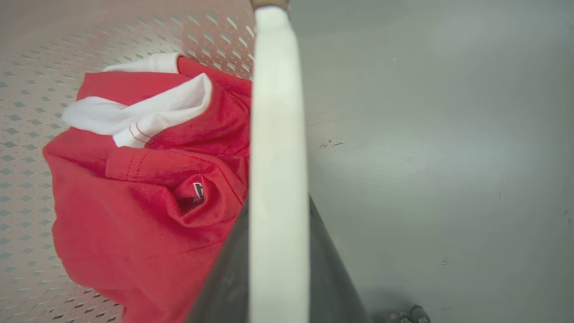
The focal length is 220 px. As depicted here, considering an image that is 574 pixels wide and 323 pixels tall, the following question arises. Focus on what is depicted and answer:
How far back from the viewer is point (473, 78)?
30.3 cm

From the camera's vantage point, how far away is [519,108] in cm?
28.3

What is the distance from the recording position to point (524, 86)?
0.28m

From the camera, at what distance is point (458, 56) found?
308 mm

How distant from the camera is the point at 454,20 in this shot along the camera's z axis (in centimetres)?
30.9

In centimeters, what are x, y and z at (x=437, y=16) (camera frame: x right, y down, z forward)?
(22.4, -24.3, 31.5)

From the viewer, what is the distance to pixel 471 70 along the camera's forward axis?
303 millimetres

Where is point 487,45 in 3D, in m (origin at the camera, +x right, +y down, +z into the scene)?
(0.284, -0.190, 0.297)

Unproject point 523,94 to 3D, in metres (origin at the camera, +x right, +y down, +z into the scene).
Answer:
(0.321, -0.116, 0.284)

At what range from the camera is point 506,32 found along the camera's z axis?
11.42 inches

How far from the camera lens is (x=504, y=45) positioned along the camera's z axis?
291mm

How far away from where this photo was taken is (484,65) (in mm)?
299

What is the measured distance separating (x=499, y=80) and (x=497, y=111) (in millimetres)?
45

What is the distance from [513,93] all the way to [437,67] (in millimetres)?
106

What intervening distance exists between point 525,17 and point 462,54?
9.7cm
